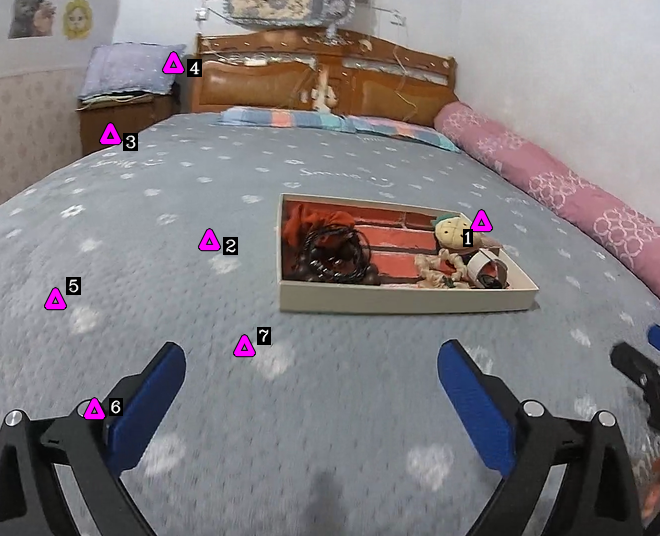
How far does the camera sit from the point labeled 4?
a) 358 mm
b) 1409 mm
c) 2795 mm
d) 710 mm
b
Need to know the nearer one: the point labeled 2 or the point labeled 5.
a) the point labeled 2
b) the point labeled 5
b
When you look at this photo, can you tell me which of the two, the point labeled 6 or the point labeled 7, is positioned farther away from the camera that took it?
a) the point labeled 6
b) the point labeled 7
b
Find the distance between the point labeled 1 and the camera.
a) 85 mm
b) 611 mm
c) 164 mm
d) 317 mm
b
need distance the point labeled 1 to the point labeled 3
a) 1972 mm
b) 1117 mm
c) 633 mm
a
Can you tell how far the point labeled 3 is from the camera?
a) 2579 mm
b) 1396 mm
b
